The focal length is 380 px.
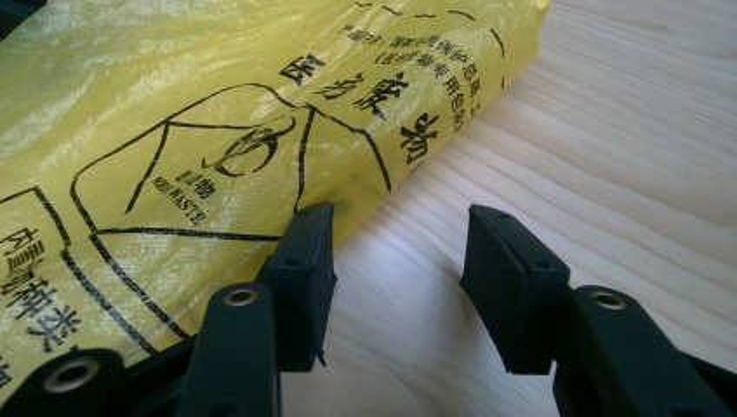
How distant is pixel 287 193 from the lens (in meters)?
0.086

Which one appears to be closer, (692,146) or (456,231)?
(456,231)

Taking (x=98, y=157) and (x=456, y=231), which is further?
(x=456, y=231)

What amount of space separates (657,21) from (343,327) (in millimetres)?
214

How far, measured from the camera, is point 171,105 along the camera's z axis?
3.96 inches

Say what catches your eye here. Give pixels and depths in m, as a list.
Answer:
- bag [199,131]: 0.096 m

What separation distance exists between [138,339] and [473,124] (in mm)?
126

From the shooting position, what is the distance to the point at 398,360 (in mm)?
100

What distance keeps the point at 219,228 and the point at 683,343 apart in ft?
0.418

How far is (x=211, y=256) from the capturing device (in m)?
0.079

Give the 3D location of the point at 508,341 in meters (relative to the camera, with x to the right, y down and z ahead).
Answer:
(0.027, 0.026, 0.073)

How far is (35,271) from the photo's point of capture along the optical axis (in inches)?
3.23

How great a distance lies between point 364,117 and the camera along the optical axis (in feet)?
0.299

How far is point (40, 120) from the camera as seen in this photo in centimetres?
9.4

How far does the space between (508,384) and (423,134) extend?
73 millimetres

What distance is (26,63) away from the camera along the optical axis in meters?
0.104

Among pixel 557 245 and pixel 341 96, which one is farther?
pixel 557 245

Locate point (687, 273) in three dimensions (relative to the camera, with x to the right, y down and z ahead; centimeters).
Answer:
(9.9, 2.0, 11.7)
